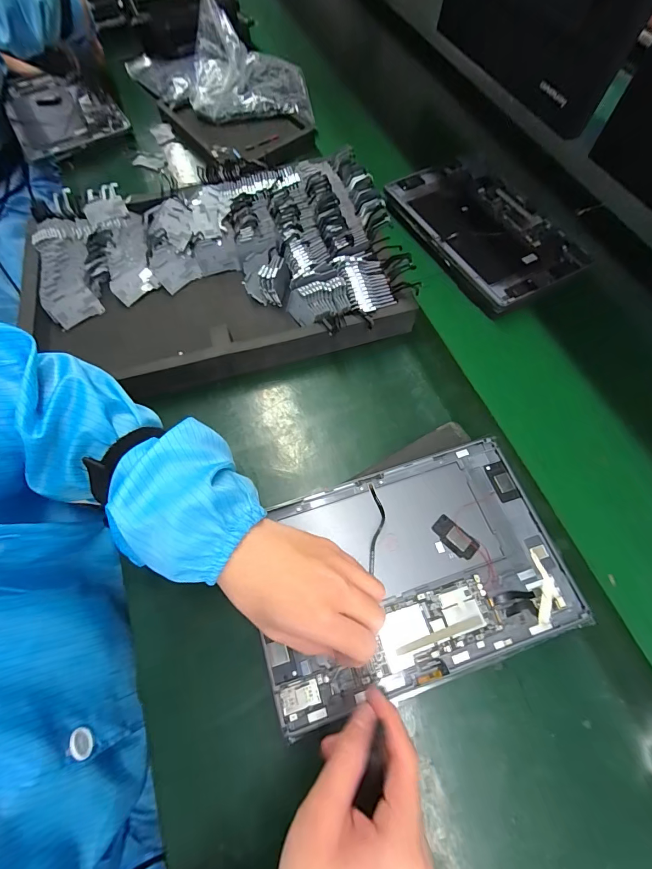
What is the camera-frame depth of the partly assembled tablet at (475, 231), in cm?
49.7
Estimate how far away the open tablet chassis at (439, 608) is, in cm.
31.1
